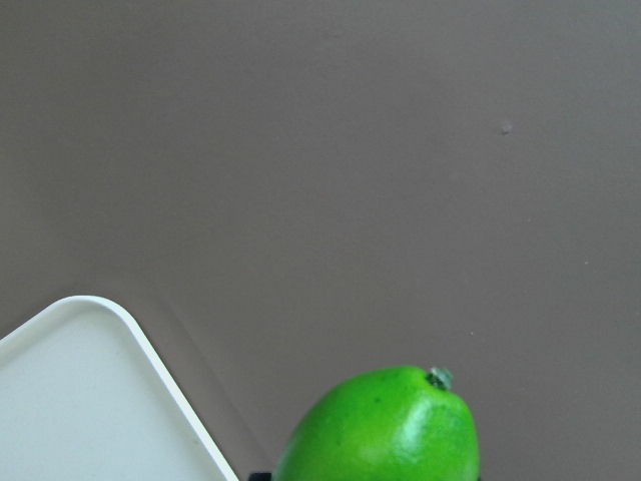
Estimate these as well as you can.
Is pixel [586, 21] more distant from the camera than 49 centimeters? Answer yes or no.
no
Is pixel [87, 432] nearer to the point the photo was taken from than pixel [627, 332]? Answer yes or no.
no
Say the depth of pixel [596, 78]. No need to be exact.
The depth of pixel [596, 78] is 23 centimeters.
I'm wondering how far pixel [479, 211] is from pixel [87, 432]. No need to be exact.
Between pixel [87, 432] and pixel [479, 211], the distance is 25 centimeters.
